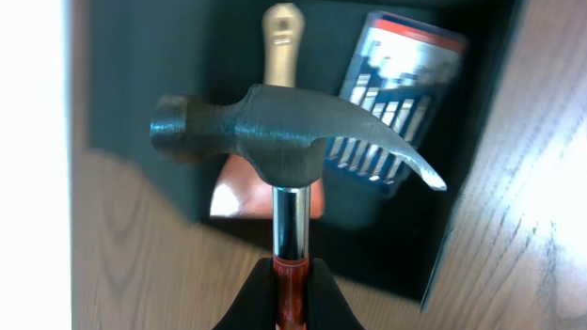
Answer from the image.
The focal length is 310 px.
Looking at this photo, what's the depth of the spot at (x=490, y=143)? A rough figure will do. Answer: 23 centimeters.
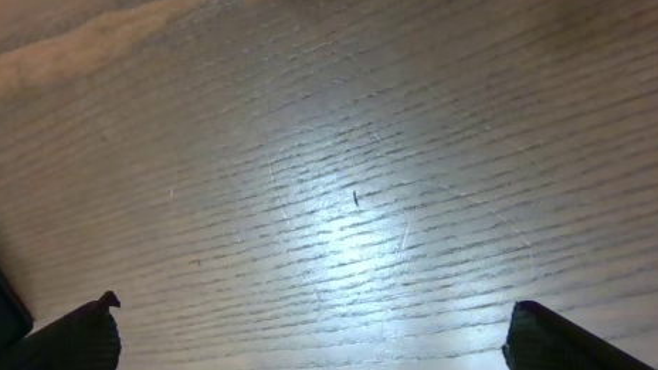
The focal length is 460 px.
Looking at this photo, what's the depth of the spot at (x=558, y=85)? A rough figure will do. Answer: 15 centimeters.
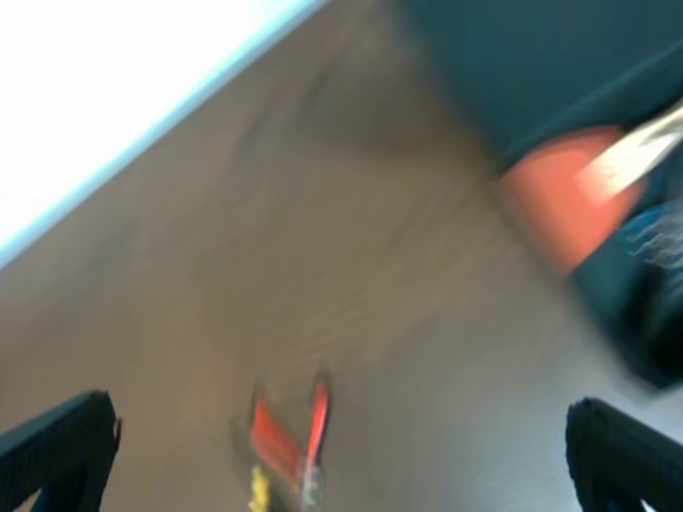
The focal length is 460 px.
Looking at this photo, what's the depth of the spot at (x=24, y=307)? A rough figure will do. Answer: 59 centimeters.
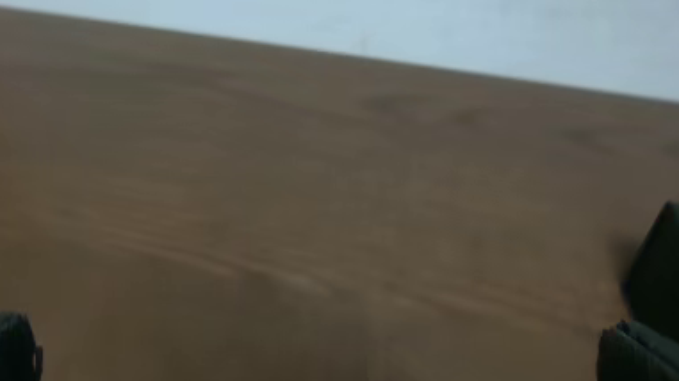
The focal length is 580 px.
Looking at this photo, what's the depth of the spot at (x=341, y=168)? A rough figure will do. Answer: 50 centimeters.
